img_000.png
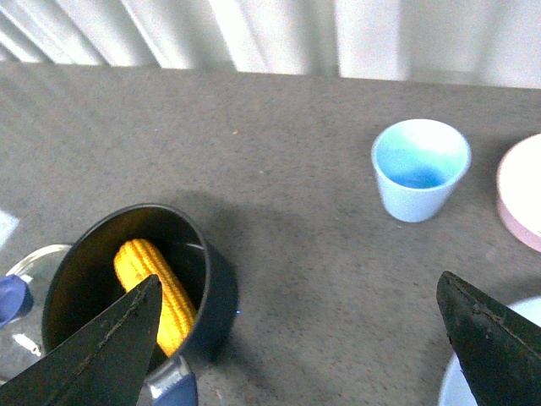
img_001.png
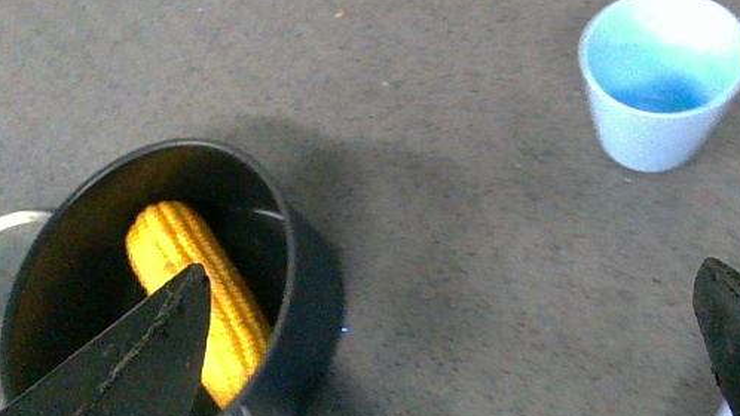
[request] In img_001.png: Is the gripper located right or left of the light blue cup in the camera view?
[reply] left
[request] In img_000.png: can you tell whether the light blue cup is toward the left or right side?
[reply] right
